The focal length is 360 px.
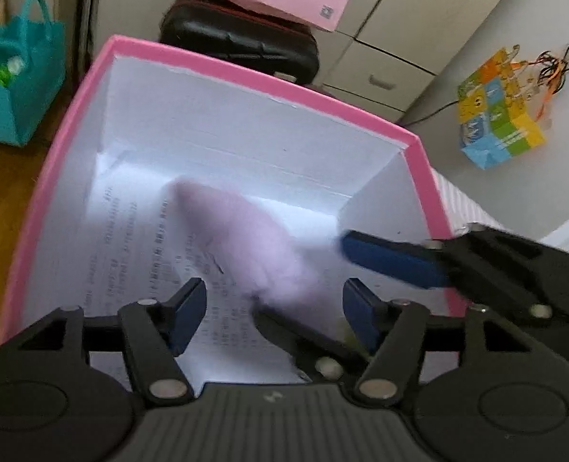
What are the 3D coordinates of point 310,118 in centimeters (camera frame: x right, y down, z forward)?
(1.6, -6.8, 20.8)

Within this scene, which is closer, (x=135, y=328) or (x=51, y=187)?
(x=135, y=328)

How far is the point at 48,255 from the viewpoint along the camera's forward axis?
121 mm

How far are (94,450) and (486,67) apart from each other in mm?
1009

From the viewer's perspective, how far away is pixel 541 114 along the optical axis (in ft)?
2.112

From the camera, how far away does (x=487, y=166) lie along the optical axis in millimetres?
766

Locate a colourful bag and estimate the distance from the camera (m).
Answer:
(502, 122), 0.655 m

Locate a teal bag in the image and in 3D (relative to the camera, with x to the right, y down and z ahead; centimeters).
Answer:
(8, 84), at (-55.6, -28.4, 51.6)

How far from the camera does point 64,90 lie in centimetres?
89.6

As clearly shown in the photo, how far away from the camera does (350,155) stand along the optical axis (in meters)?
0.237

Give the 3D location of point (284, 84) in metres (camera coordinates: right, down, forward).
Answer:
(0.000, -0.081, 0.186)

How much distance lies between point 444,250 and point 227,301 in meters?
0.138

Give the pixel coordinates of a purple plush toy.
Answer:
(253, 237)

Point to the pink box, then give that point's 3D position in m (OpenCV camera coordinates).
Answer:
(262, 79), at (-0.011, -0.082, 0.183)

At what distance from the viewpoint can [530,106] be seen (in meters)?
0.650

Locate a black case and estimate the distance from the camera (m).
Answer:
[238,36], 0.635 m

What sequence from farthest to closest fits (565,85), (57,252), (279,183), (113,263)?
(565,85) > (279,183) > (113,263) > (57,252)

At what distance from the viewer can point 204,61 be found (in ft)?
0.553

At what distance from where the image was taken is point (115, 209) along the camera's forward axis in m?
0.218

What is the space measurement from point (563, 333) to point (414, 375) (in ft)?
0.279

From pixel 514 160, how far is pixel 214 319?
0.837 metres
